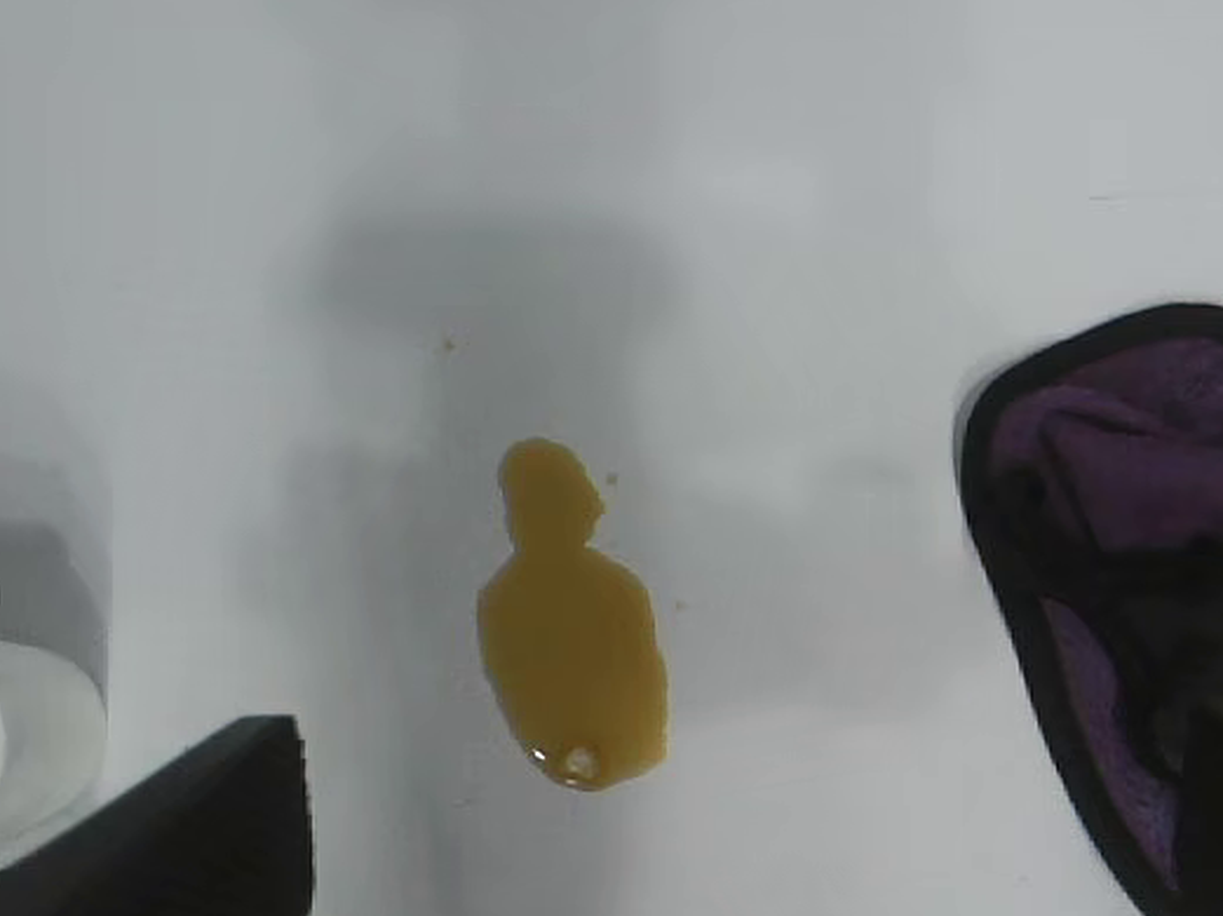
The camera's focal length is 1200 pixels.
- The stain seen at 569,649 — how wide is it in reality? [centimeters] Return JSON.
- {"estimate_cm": 4.4}
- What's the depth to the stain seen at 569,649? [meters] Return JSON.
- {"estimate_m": 0.290}
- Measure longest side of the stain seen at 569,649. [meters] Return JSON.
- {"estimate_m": 0.087}
